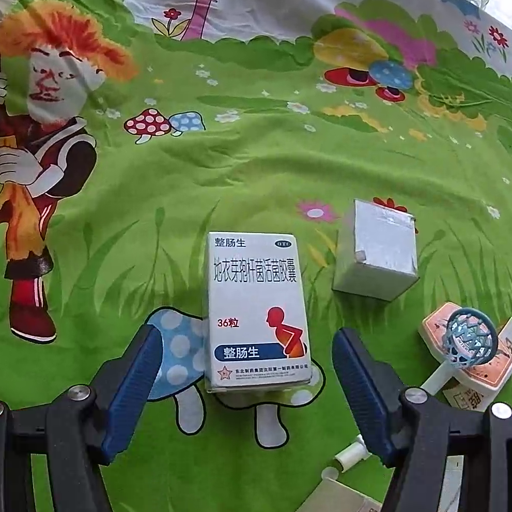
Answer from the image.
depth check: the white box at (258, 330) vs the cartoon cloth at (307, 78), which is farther The cartoon cloth, it's more distant.
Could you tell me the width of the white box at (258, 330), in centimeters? Something like 4.0 centimeters.
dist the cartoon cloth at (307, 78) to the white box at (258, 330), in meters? 0.262 meters
